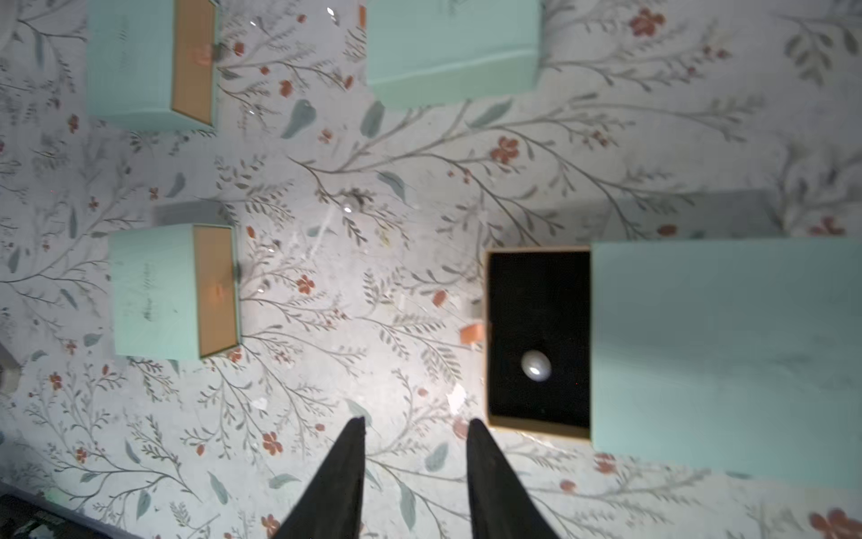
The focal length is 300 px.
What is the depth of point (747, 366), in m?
0.12
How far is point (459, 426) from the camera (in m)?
0.20
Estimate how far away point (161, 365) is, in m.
0.27
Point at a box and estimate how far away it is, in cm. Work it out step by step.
Position in the image: (172, 264)
Opposite edges: (113, 296), (237, 289)
Apparent span = √((237 - 113)² + (296 - 289)²) = 124 px
Real span ≈ 9.3 cm
Distance from the camera = focal length · real span / apparent span = 300 · 9.3 / 124 = 22.5 cm
